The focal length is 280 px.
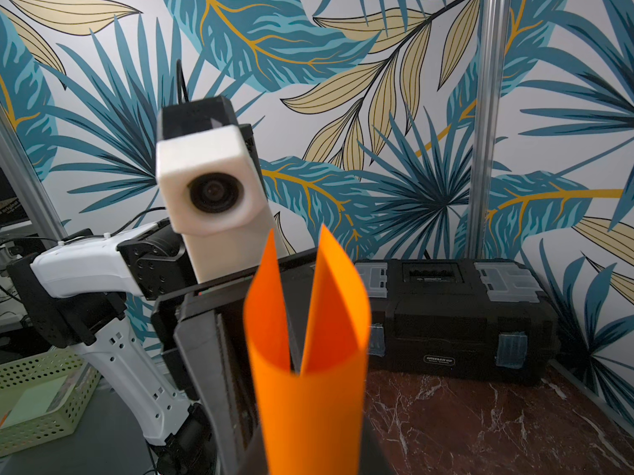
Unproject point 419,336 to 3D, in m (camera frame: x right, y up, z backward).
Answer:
(0.210, -0.191, -0.594)

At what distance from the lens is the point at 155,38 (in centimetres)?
51.5

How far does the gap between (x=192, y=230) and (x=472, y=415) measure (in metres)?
0.658

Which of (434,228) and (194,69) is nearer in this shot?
(194,69)

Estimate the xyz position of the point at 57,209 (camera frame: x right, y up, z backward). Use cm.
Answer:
(-56.9, 5.8, -60.1)

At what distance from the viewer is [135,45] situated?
0.513m

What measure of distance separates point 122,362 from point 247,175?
43.2cm

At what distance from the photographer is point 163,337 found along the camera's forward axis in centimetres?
14.1

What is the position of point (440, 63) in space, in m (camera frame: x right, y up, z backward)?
(0.272, 0.359, -0.630)

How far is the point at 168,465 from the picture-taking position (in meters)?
0.437

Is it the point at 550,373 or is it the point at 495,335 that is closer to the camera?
the point at 495,335

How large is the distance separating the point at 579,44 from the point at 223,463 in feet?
2.357

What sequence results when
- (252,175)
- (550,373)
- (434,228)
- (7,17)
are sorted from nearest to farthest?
(252,175) → (7,17) → (550,373) → (434,228)

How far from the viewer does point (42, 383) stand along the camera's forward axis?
2.455ft

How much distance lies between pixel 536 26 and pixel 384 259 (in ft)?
1.734

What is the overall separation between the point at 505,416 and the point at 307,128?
2.193 feet

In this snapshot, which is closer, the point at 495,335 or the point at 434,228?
the point at 495,335

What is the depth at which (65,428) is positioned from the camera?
24.17 inches

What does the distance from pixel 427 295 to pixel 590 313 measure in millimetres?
300

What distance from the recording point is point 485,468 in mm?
485

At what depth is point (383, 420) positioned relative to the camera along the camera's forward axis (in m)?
0.573

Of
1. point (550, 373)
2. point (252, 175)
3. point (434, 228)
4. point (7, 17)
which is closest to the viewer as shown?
point (252, 175)

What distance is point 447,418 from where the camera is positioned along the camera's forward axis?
56.3 cm
